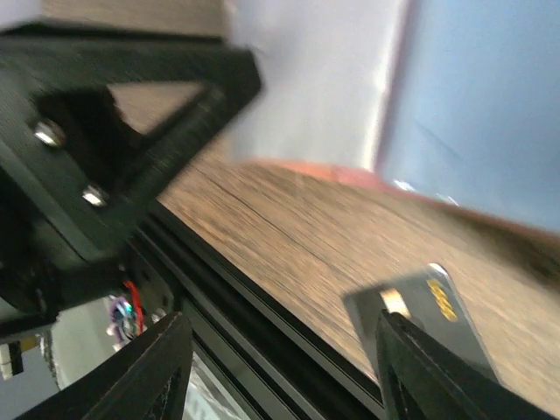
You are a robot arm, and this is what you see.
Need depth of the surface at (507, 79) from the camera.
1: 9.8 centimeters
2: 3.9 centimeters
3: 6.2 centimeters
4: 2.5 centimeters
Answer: 1
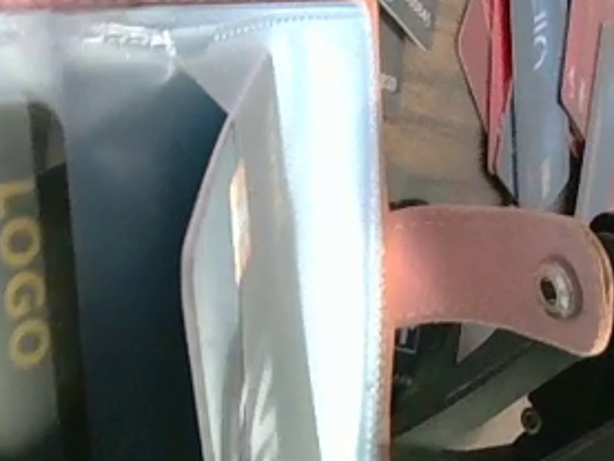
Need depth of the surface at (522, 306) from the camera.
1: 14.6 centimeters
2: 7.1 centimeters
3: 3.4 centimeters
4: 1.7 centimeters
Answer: 1
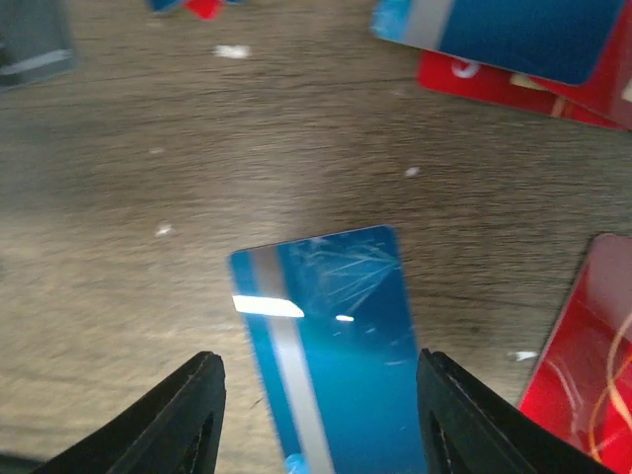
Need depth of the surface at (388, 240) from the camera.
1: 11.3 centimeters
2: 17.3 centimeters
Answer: 1
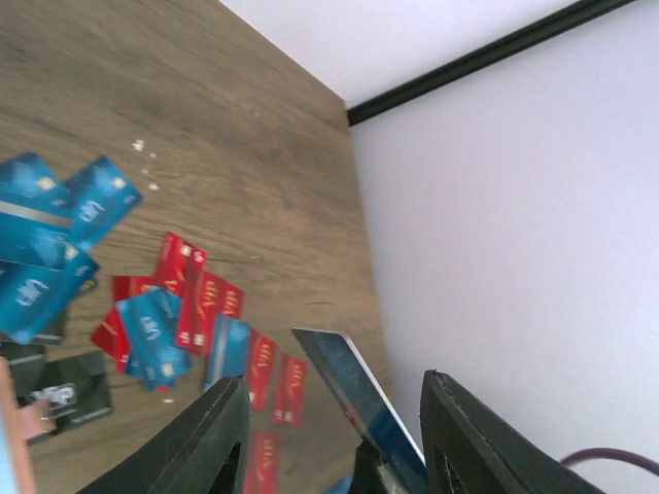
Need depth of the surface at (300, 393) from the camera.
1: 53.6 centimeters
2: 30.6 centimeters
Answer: 1
